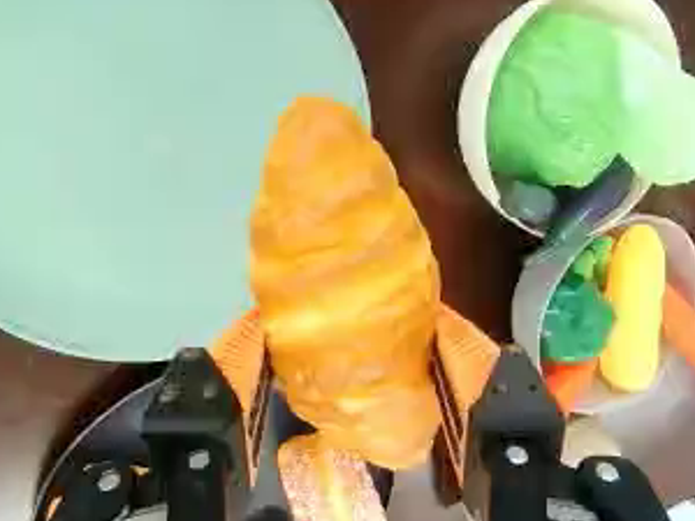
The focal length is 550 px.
Tell me how far into the scene the spot at pixel (689, 489) sits, measured from the camera. Give it in cm.

64.1 centimeters

Quick one: depth of the spot at pixel (112, 380)? Give it in cm.

35.0 centimeters

Hey, which is nearer the camera, the spot at pixel (246, 63) or the spot at pixel (198, 420)?

the spot at pixel (198, 420)

Tell me the distance between the camera and the spot at pixel (24, 369). Give it in cm.

32.7 centimeters

Is the spot at pixel (594, 239) less than 20 centimeters away from where the picture was taken? (yes/no)

no

Are the camera and the spot at pixel (91, 253) separated by more than 10 centimeters? (yes/no)

yes

